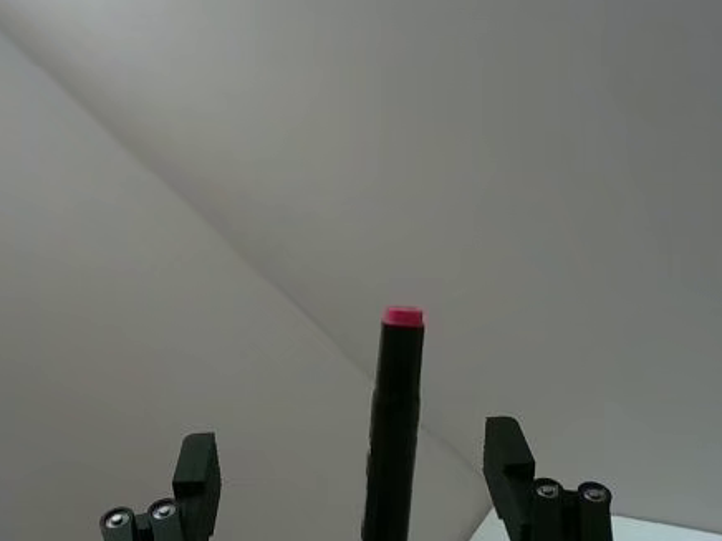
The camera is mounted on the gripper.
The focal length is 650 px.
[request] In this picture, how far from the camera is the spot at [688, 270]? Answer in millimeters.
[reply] 354
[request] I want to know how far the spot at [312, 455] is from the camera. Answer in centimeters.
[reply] 97
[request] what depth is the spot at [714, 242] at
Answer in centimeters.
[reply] 32
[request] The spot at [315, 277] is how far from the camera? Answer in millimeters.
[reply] 819
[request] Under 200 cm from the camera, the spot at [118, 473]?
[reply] Yes
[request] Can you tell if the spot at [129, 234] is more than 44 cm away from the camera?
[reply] Yes
